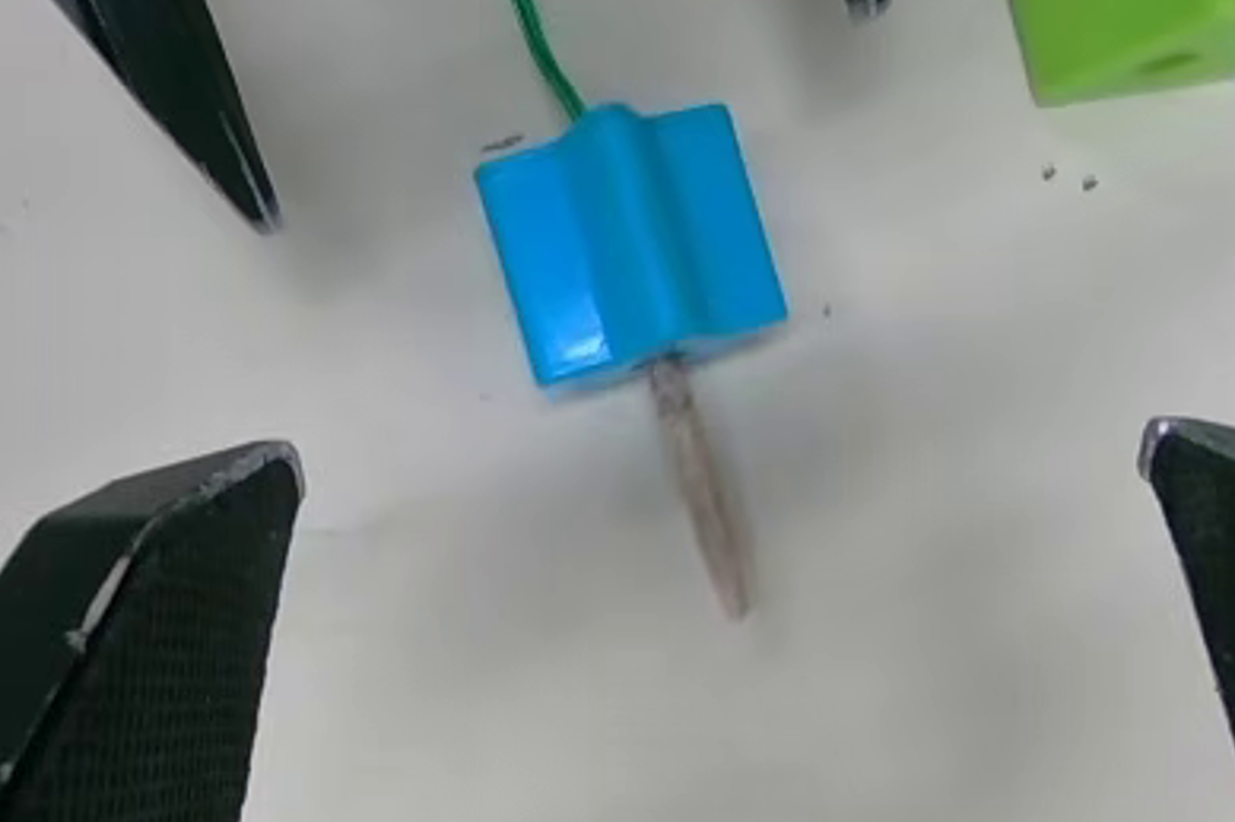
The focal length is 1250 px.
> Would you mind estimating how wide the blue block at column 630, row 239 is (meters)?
0.032 m
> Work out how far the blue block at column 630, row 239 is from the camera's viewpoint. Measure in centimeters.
15.2 cm
